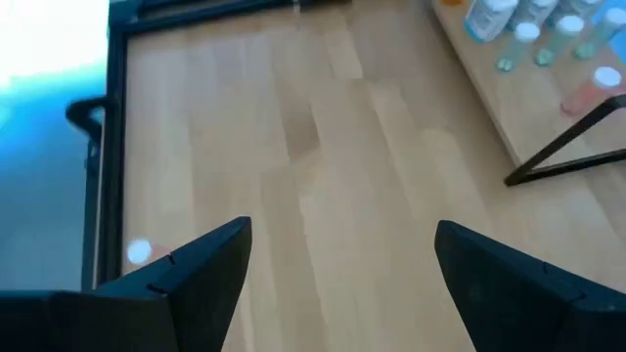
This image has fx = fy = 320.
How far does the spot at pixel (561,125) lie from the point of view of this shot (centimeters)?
39.7 cm

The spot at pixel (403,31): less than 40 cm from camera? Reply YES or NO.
NO

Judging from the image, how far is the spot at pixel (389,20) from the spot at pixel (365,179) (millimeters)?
302 mm

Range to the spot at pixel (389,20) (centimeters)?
54.3 cm

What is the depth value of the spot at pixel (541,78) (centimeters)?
42.6 cm

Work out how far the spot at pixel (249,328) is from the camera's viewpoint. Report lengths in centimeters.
37.0 cm

